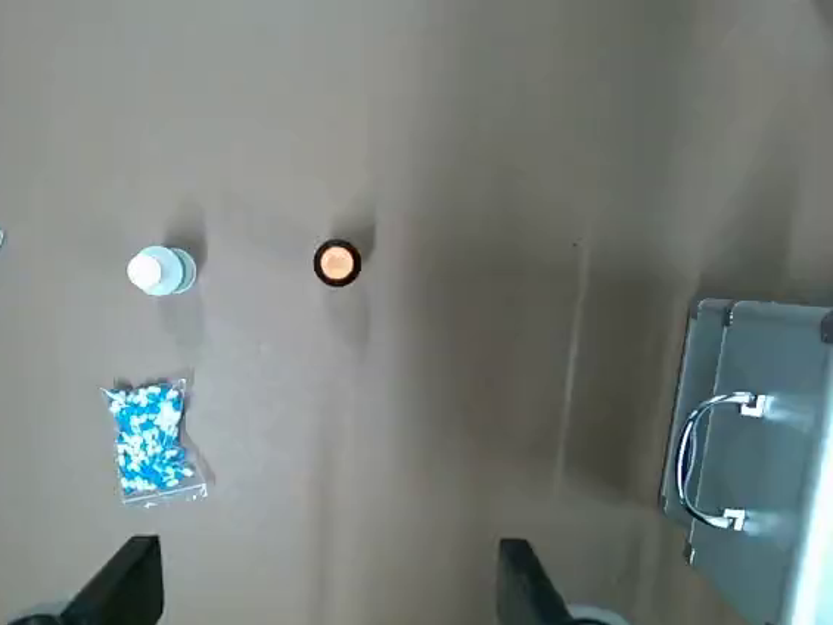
Q1. Relative to where the hand is now, is the curved metal handle left or right?
A1. Right

Q2. find the forward offset of the curved metal handle from the fingertips along the tool axis
Roughly is fine.
A2. 296 millimetres

